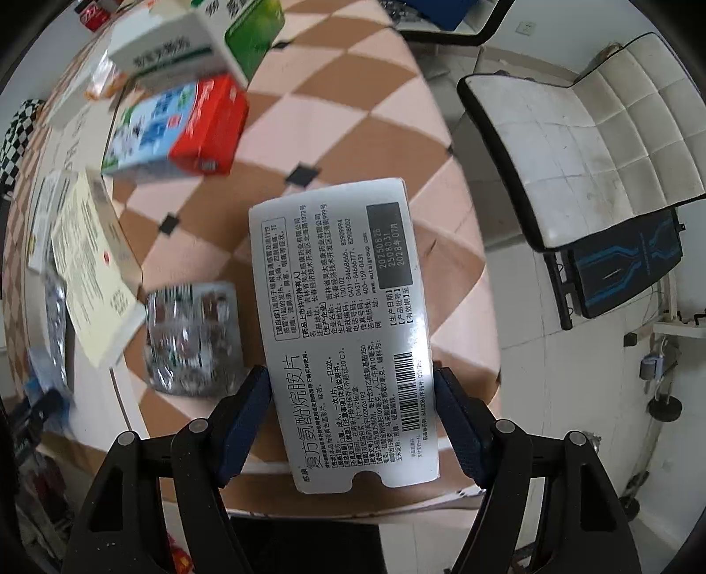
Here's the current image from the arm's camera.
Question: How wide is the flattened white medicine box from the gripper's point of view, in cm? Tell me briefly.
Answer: 6.8 cm wide.

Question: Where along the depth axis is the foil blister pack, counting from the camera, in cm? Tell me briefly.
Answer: 11.3 cm.

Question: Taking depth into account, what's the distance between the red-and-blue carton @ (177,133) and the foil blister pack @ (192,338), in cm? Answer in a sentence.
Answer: I get 10.0 cm.

